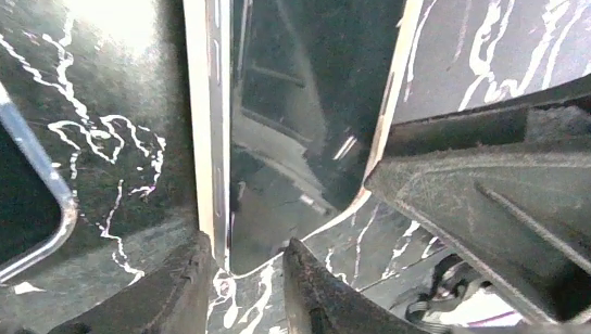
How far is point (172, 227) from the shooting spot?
15.7cm

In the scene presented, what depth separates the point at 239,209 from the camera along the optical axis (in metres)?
0.17

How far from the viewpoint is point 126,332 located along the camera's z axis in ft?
0.23

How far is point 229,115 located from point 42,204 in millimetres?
58

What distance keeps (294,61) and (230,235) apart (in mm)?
68

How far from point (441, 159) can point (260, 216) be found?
2.60 inches

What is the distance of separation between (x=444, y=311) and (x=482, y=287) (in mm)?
38

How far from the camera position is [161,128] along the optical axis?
0.438 ft

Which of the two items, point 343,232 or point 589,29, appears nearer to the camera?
point 343,232

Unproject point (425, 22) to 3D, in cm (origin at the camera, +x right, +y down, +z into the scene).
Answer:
(4.8, -5.4, 18.3)

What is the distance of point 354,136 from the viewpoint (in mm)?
175

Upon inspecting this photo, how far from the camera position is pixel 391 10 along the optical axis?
0.15 m

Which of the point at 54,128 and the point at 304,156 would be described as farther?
the point at 304,156

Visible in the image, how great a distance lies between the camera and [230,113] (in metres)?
0.14

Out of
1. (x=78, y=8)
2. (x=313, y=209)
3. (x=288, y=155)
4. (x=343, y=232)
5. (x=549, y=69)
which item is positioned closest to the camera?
(x=78, y=8)

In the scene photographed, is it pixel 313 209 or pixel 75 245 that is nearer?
pixel 75 245

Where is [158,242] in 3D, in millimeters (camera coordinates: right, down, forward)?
(-47, 26, 157)

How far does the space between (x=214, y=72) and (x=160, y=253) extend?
6.9 centimetres

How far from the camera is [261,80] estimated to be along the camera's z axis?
0.14 m

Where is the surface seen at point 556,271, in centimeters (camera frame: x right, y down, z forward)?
(8.5, 3.5, 16.0)

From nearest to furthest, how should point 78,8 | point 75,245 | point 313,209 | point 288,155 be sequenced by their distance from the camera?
point 78,8 → point 75,245 → point 288,155 → point 313,209

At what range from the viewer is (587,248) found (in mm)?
150
